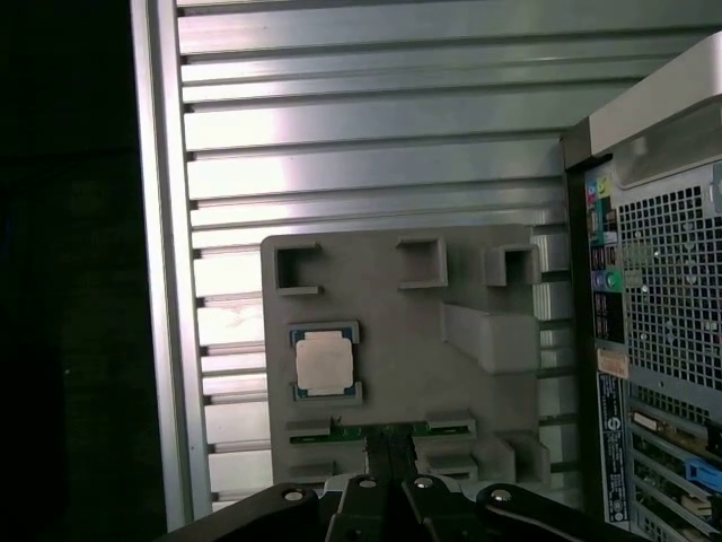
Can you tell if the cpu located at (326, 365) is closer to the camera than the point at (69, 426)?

Yes.

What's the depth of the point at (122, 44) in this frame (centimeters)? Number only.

117.3

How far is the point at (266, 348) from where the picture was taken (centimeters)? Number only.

35.8

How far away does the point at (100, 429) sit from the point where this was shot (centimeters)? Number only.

118.1

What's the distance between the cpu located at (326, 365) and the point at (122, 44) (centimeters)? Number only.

123.3

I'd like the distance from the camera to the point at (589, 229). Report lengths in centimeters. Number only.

34.6

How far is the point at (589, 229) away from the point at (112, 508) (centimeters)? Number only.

135.6

